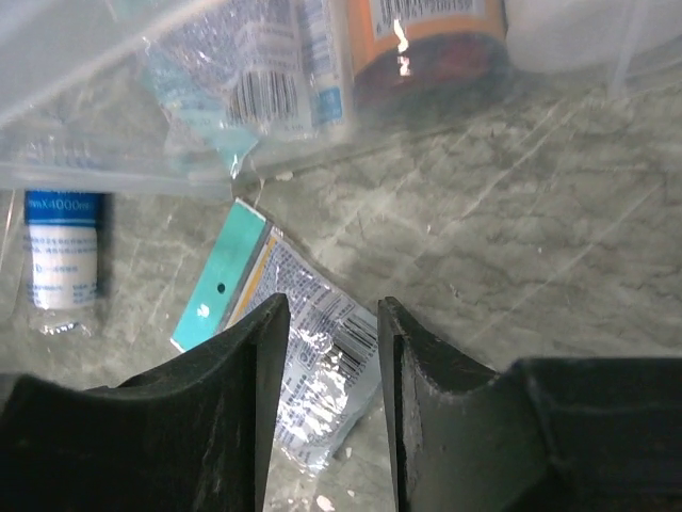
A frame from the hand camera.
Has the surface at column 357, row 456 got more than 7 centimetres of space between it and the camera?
yep
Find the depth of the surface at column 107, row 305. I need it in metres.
0.240 metres
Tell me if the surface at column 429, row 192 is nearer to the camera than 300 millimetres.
yep
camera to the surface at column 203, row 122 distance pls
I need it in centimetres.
14.9 centimetres
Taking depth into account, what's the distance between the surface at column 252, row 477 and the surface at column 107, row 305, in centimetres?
18.8 centimetres
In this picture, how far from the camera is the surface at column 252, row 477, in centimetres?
9.5 centimetres
